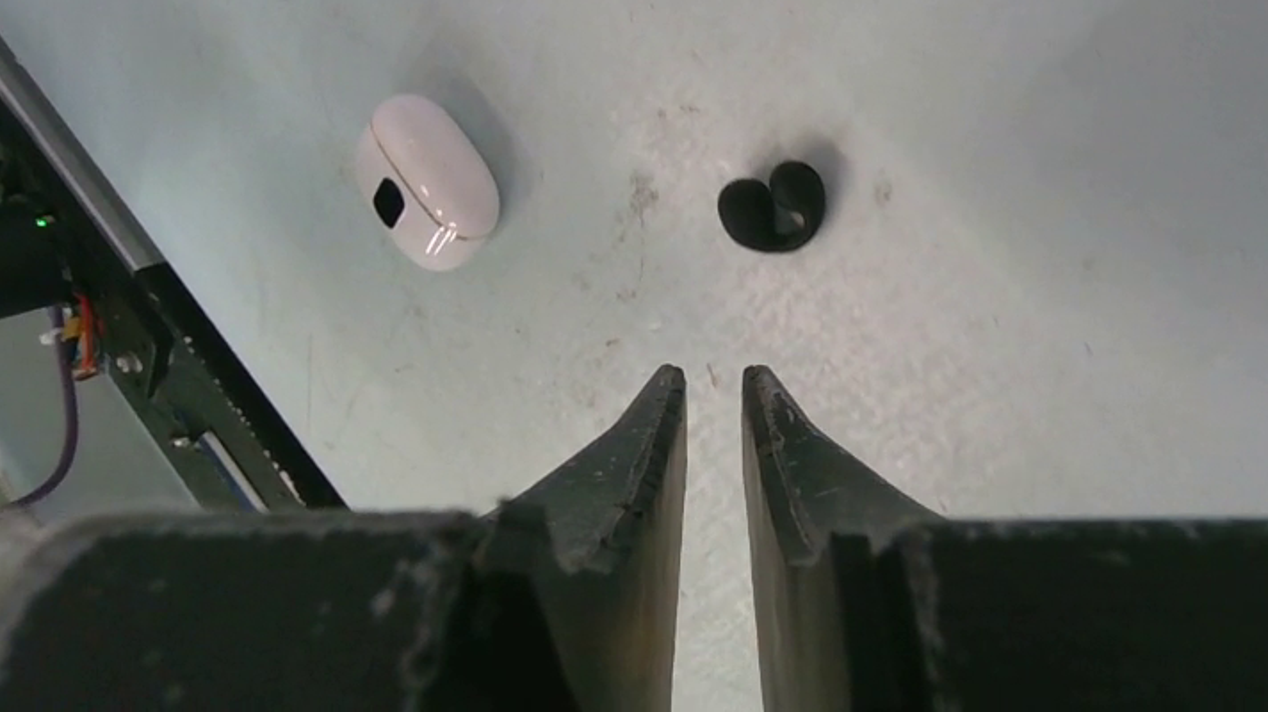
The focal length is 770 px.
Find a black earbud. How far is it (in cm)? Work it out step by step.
Position in the image: (768, 212)
Edges: (726, 229), (823, 193)
Apparent span = √((823 − 726)² + (229 − 193)²) = 103 px
True span ≈ 2.5 cm
Distance = focal length × true span ÷ apparent span = 770 × 2.5 ÷ 103 = 18.7 cm
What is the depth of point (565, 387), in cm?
26.2
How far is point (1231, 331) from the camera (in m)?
0.150
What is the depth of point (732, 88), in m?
0.192
